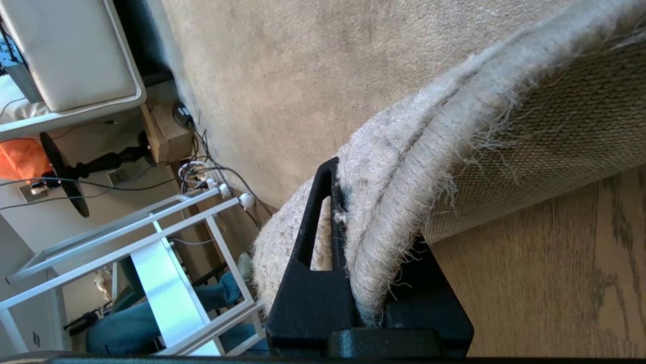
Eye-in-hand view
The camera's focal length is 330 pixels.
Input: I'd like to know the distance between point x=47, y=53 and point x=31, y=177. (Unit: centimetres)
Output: 69.4 centimetres
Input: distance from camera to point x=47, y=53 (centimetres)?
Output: 108.2 centimetres
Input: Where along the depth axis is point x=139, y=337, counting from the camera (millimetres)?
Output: 1308 millimetres
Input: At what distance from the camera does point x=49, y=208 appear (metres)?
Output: 1.681 metres
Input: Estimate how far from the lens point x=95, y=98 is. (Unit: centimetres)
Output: 116.8 centimetres
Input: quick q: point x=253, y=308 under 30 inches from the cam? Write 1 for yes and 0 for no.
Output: 0
